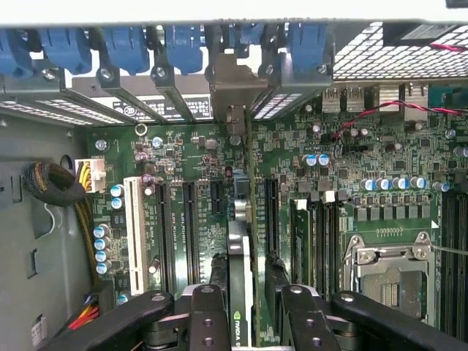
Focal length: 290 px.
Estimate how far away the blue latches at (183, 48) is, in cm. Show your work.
Real size ≈ 1.1 cm
Edges: (166, 50), (199, 47)
Size in pixels = sqrt((199 - 166)^2 + (50 - 47)^2) = 33 px
Distance = focal length * real size / size in pixels = 290 * 1.1 / 33 = 9.7 cm
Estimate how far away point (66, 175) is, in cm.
17.9
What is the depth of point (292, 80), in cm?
11.0
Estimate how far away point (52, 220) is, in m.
0.172
